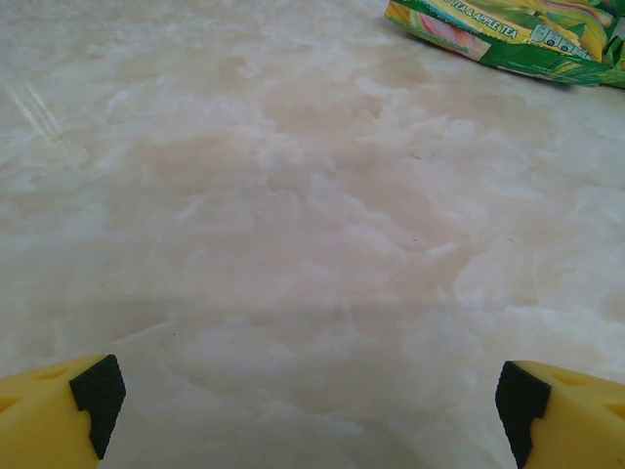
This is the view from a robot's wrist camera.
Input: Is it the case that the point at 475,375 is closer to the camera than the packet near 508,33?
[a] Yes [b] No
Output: [a]
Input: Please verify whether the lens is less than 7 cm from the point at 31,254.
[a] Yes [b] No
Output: [b]
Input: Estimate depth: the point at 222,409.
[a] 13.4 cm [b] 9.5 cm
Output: [a]
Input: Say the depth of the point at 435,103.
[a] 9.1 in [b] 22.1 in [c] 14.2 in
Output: [a]
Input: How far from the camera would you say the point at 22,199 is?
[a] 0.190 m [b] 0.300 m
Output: [a]
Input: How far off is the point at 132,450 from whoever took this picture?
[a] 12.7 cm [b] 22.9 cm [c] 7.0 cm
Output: [a]
